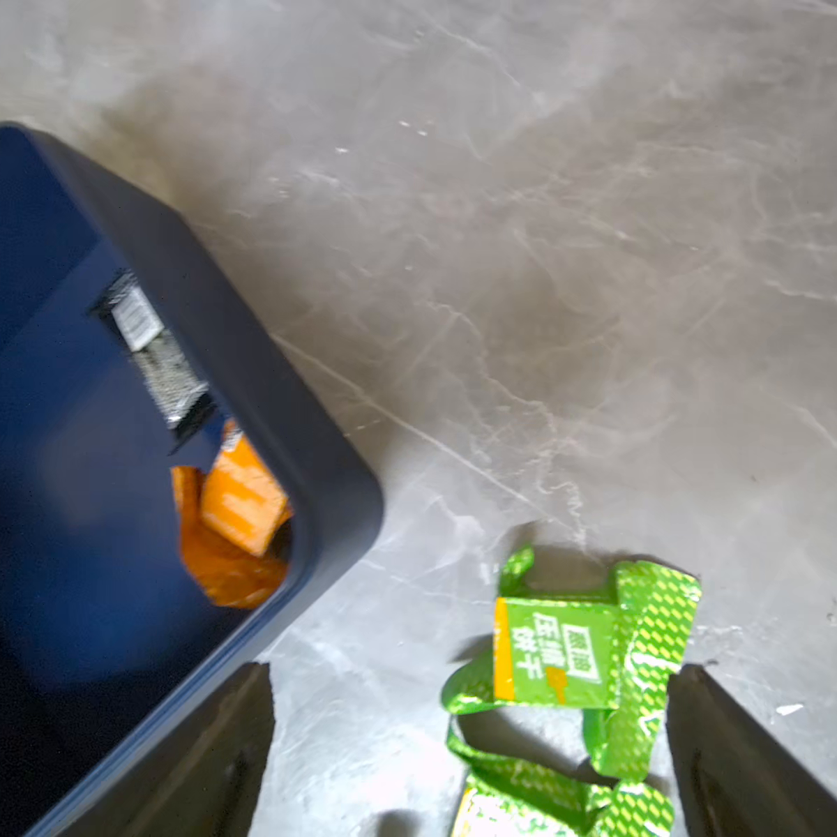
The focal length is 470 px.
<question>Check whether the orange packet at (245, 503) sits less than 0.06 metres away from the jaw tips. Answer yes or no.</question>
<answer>no</answer>
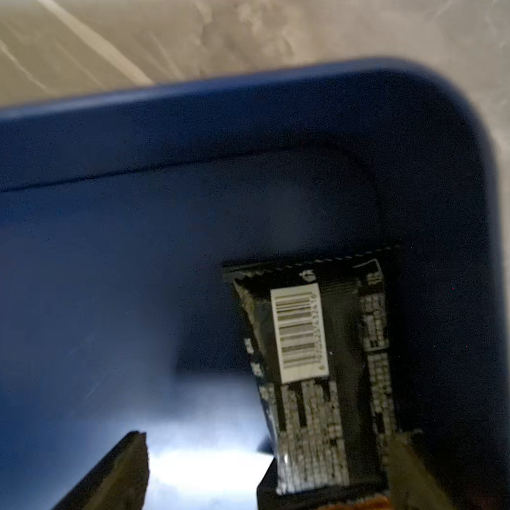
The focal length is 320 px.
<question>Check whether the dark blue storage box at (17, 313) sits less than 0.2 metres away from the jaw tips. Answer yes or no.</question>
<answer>yes</answer>
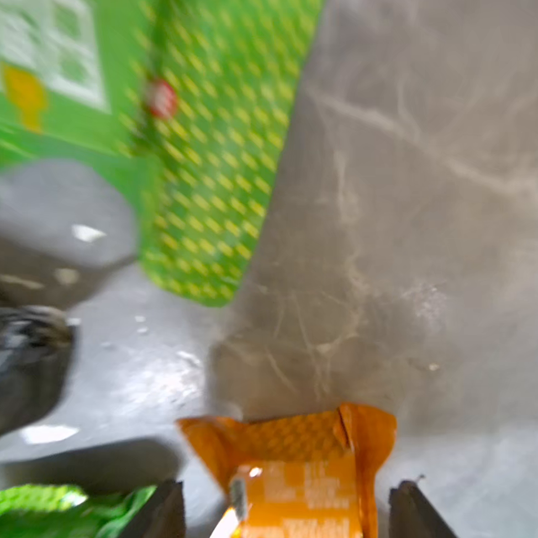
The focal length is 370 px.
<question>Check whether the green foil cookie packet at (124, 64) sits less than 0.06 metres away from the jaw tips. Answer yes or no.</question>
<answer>no</answer>
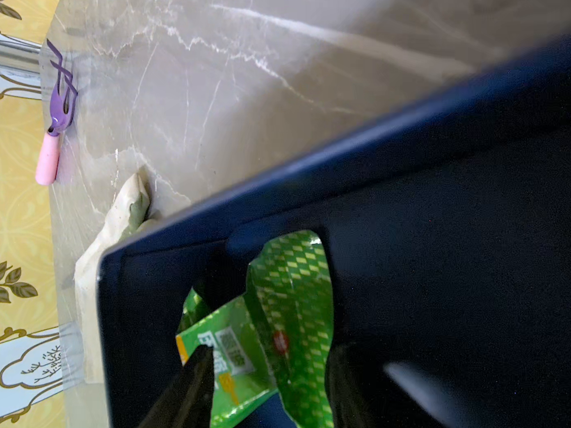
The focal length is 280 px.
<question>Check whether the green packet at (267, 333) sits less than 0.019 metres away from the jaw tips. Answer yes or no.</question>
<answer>yes</answer>
